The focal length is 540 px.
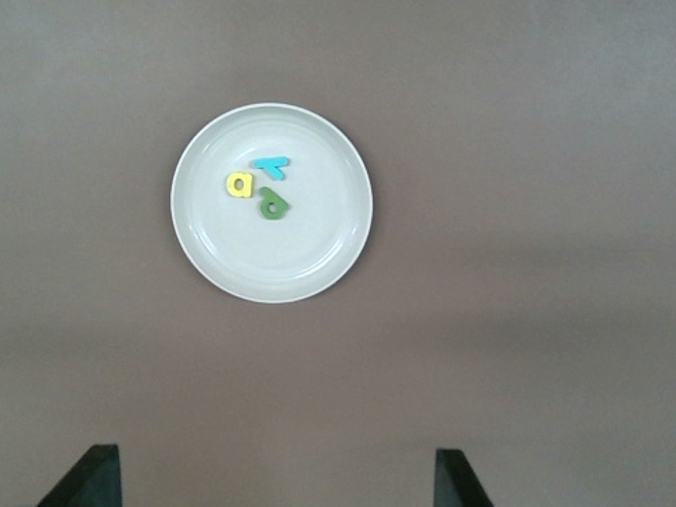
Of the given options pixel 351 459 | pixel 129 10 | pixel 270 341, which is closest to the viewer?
pixel 129 10

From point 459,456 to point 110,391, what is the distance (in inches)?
21.76

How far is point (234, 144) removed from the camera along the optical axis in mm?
529

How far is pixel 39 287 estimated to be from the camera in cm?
56.4

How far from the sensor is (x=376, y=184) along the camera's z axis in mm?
550

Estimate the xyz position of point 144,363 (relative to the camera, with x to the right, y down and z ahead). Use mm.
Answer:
(-216, 123, 589)

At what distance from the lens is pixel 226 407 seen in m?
0.604

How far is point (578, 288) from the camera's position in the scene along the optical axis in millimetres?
583

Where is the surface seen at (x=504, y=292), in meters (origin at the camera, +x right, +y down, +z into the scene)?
(0.179, 0.043, 0.582)

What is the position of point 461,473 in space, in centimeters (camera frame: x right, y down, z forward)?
(3.0, 5.4, 13.0)

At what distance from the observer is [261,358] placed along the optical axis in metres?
0.591

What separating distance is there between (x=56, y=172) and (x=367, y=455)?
0.463 m

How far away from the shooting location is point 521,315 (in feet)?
1.930

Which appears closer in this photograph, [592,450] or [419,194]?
[419,194]

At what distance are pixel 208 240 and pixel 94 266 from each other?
129mm

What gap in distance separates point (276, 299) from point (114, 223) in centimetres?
18.7

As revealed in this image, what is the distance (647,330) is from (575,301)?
0.297 ft

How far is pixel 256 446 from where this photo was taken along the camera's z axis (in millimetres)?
617

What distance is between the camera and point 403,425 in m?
0.616

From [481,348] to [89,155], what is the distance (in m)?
0.462

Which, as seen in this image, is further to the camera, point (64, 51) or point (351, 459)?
point (351, 459)

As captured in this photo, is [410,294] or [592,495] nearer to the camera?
[410,294]

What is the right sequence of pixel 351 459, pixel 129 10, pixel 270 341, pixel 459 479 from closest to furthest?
pixel 459 479
pixel 129 10
pixel 270 341
pixel 351 459
